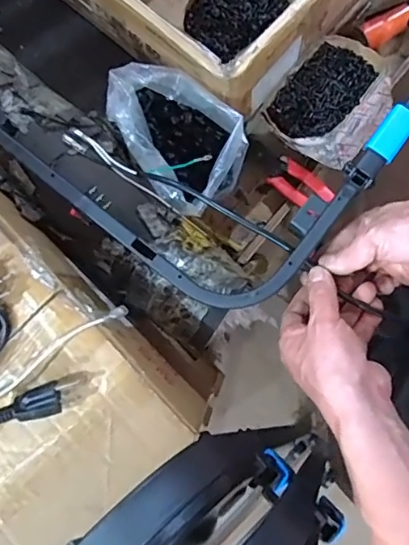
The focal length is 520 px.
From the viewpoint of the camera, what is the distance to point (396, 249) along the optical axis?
1.516ft

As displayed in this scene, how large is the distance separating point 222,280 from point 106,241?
0.126 metres

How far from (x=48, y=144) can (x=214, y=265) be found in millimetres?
221

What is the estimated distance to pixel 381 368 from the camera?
47.0cm

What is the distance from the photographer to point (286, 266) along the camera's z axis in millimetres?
500

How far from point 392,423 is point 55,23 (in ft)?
2.378

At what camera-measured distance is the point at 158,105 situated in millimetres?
638

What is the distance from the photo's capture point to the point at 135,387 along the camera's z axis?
465 millimetres

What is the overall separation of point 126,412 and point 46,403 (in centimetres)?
6.5

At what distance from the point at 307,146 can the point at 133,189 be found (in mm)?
250

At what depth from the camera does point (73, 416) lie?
467 millimetres

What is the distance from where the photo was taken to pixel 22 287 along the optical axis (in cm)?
47.2

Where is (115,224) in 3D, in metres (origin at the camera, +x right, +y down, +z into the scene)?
(-0.086, -0.049, 0.516)

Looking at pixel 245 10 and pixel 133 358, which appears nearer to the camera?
pixel 133 358

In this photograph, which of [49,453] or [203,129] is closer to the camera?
[49,453]

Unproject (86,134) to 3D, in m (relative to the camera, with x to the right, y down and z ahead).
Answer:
(-0.131, -0.156, 0.580)

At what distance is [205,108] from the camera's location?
2.021ft

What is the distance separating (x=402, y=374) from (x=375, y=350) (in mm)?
64

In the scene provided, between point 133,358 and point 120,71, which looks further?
point 120,71

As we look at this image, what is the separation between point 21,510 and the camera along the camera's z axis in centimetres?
47.1

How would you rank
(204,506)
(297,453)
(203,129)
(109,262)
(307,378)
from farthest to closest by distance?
(297,453)
(203,129)
(109,262)
(307,378)
(204,506)

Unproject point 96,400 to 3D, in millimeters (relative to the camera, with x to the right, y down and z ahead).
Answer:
(-89, 105, 467)

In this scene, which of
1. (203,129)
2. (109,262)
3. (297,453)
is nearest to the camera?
(109,262)
